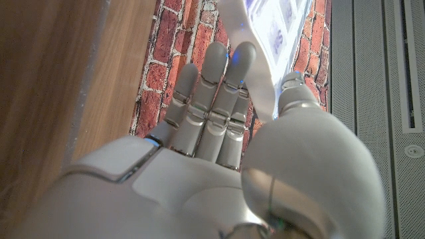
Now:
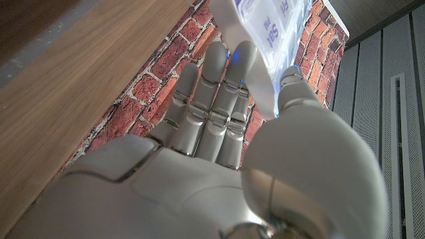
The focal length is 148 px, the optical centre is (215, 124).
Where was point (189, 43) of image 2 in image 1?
[177, 13]
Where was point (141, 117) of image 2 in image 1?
[163, 105]
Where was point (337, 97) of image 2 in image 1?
[334, 13]
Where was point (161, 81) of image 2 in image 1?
[166, 64]
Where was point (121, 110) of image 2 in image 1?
[144, 105]
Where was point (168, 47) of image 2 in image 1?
[159, 26]
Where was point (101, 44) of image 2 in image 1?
[117, 50]
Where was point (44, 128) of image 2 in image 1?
[107, 138]
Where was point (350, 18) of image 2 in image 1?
out of view
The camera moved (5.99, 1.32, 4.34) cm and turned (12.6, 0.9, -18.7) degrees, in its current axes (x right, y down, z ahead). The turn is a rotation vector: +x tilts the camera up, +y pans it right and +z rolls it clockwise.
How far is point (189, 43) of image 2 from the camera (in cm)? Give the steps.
Match in image 1: (177, 13)
Lens distortion: small, but non-square pixels can throw off triangulation
Depth by eye ≈ 57.8 cm
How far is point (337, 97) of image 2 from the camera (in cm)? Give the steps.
Match in image 1: (334, 13)
Lens distortion: small, but non-square pixels can throw off triangulation
Depth by eye ≈ 157.6 cm
